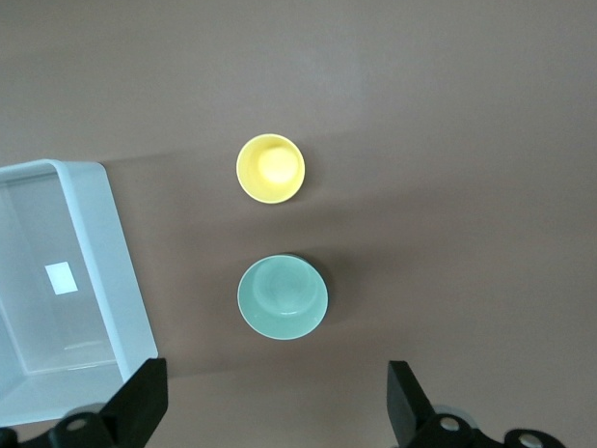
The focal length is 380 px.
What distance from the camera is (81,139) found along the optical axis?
1.654 feet

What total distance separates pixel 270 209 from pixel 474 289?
1.017 ft

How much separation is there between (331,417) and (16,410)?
1.468 feet

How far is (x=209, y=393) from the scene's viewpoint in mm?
583

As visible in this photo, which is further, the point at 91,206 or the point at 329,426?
the point at 329,426

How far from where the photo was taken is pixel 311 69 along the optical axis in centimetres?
47.1

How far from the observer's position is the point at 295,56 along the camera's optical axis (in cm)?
46.8

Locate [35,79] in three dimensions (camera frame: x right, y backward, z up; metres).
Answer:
(-0.345, -0.490, 0.189)

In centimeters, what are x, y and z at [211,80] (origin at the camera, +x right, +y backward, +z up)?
(-11.1, -47.9, 18.4)

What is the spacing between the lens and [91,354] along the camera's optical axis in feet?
1.887

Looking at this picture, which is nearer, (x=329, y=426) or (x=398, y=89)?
(x=398, y=89)

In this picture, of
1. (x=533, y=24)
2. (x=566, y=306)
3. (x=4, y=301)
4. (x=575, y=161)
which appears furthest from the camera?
(x=4, y=301)

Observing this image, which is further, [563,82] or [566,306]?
[566,306]

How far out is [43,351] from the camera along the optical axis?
0.577 meters

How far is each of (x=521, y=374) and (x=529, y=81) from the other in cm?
41.5

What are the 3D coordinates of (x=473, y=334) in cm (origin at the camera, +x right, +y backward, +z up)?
(25.5, -54.0, -16.2)

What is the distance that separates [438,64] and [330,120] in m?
0.150

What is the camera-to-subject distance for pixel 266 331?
0.511 metres

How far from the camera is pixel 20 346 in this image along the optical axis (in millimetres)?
576

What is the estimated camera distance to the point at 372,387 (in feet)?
1.861

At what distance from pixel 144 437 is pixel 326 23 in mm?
468

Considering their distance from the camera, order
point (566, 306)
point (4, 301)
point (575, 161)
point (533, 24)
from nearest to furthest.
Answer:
point (533, 24), point (575, 161), point (566, 306), point (4, 301)

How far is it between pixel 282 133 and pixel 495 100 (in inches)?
10.80
